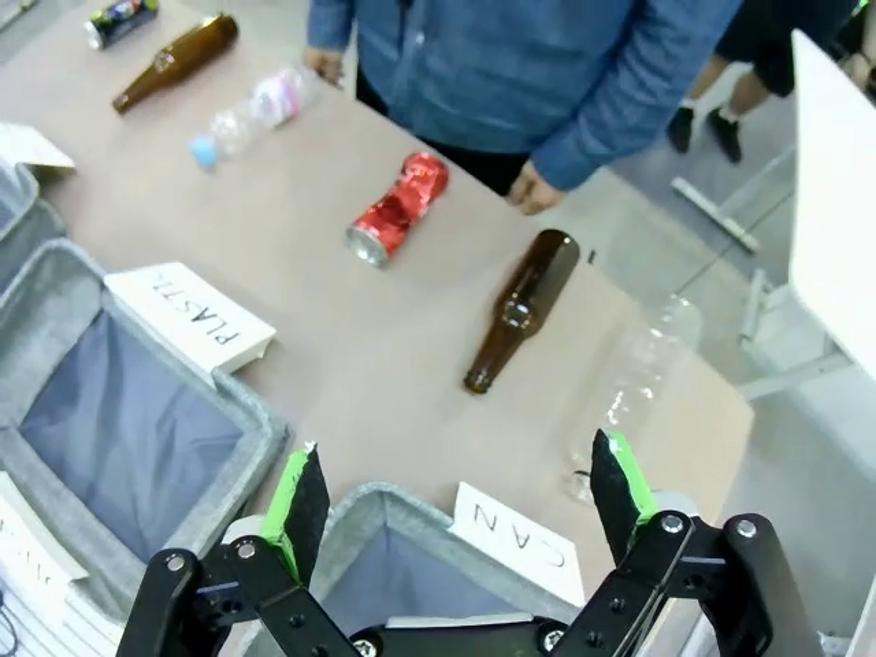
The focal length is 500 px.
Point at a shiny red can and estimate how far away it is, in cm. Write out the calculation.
Pixel: (398, 208)
Endpoints: (359, 257), (436, 157)
Apparent size = sqrt((436 - 359)^2 + (257 - 157)^2) = 126 px
Real size ≈ 13.2 cm
Depth = focal length * real size / apparent size = 500 * 13.2 / 126 = 52.4 cm
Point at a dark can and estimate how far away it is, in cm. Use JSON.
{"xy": [121, 21], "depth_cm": 50.6}
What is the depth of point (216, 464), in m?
0.403
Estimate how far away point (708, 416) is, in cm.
54.0
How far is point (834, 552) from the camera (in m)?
1.531
